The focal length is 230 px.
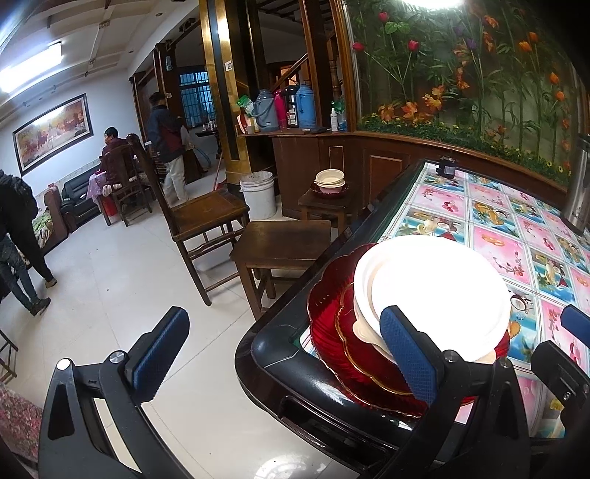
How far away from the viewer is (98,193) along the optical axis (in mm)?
2272

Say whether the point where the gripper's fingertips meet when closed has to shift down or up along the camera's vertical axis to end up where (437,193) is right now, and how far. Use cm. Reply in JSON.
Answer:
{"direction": "up", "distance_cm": 15.3}

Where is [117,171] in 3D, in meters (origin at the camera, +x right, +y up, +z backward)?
(-2.087, 0.880, -2.185)

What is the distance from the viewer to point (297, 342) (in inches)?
8.22

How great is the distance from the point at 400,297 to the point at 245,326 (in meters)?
1.055

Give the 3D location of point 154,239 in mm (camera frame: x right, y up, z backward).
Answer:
(-1299, 21, -2021)

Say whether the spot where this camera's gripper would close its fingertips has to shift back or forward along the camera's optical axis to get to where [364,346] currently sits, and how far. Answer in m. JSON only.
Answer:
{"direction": "forward", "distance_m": 0.030}

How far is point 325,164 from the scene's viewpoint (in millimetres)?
1534

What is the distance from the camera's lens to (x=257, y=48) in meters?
1.637

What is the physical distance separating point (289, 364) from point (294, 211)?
176.0 centimetres

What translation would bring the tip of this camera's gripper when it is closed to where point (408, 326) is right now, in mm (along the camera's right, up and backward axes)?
(56, -3, 45)

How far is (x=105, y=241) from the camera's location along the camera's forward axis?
2.191 metres

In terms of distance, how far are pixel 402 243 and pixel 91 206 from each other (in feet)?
15.071

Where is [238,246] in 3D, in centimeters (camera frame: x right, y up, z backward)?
(-17.7, -2.1, -88.2)

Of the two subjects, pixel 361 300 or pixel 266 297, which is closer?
pixel 361 300

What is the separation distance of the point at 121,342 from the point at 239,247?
1029 millimetres

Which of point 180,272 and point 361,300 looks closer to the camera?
point 361,300

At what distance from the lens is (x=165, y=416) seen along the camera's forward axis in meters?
0.689

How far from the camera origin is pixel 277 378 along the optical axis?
0.592ft

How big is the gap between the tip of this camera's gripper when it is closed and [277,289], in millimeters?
1135

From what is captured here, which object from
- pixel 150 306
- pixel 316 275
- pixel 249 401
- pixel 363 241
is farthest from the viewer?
pixel 150 306

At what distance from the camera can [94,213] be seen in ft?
10.017

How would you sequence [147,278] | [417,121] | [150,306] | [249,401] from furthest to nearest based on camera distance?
1. [147,278]
2. [150,306]
3. [417,121]
4. [249,401]

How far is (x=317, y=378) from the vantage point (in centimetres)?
17.3

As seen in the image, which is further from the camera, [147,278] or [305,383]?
[147,278]

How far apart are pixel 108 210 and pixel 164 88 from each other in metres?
2.059

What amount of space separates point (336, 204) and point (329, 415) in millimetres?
992
